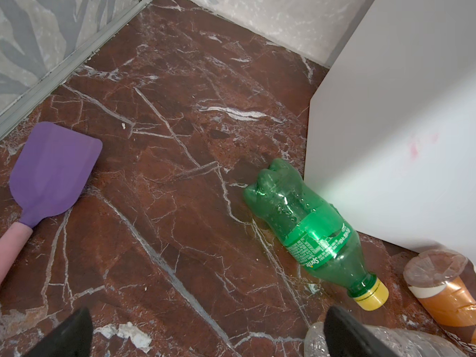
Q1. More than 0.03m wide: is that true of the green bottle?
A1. Yes

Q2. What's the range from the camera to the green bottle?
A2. The camera depth at the green bottle is 0.220m.

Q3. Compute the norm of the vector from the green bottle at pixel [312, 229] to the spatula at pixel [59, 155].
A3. Going straight from the green bottle at pixel [312, 229] to the spatula at pixel [59, 155] covers 0.259m.

